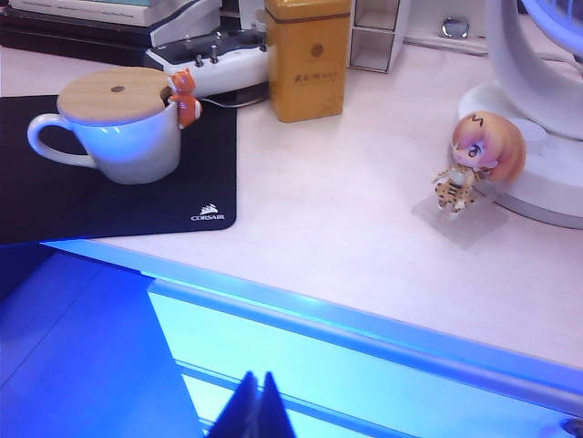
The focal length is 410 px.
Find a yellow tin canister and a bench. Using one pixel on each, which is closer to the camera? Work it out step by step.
Yellow tin canister: pixel (309, 59), depth ~ 45.7 cm
Bench: pixel (345, 227), depth ~ 36.9 cm
Compare the depths: 36.9 < 45.7
Closer to the camera: bench
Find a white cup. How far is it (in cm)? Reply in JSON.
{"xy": [123, 128], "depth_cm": 35.0}
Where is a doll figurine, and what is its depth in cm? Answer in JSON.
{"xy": [475, 165], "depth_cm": 32.7}
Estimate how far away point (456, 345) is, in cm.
29.5
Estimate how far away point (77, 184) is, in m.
0.41
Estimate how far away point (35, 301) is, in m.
1.23
